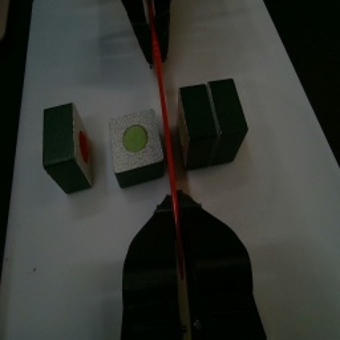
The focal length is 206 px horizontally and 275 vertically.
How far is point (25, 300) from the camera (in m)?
0.132
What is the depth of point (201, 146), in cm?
13.5
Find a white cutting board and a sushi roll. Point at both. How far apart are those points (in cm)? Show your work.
White cutting board: at (273, 252), depth ≈ 14.0 cm
Sushi roll: at (134, 144), depth ≈ 14.0 cm
Gap across the image ≈ 11.0 cm
Depth gap = 14.0 - 14.0 = 0.0 cm
Distance = √(gap across the image² + depth gap²) = √(11.0² + 0.0²) = 11.0 cm
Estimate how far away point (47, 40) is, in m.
0.211
